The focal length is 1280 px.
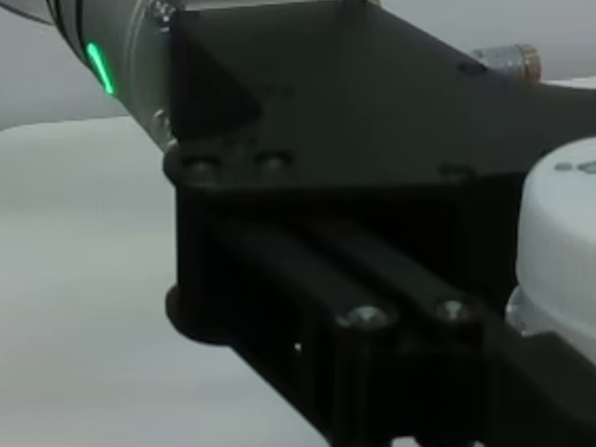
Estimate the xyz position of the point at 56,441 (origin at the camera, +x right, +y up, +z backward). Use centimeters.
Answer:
(-8.8, -7.9, -47.4)

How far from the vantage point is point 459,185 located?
19.5 cm

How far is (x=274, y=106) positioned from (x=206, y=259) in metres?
0.037

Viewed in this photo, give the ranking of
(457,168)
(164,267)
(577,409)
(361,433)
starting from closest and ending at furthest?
1. (577,409)
2. (361,433)
3. (457,168)
4. (164,267)

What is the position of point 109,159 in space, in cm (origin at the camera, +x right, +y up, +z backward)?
(-9.9, 3.3, -66.8)

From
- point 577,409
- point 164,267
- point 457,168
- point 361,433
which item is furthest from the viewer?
point 164,267

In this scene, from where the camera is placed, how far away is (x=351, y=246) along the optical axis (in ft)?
0.609

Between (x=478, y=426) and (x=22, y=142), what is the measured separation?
55.4 centimetres

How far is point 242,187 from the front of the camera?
0.634 ft

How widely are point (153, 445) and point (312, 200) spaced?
294 mm

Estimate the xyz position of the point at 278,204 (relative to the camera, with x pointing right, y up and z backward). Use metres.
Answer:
(-0.003, 0.003, -0.194)

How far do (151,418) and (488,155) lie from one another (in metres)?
0.304

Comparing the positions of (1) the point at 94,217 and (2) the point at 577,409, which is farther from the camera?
(1) the point at 94,217

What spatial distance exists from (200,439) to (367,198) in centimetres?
29.2

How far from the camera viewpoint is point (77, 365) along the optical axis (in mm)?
514

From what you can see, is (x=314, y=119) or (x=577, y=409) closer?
(x=577, y=409)

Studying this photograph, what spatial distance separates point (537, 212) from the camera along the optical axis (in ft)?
0.571

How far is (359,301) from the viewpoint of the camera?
0.568 ft

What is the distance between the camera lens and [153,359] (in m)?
0.515

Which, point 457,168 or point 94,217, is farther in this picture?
point 94,217

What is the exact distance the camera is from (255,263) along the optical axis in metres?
0.186

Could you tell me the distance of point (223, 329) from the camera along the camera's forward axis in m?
0.202

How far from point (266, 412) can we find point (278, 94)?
0.886ft
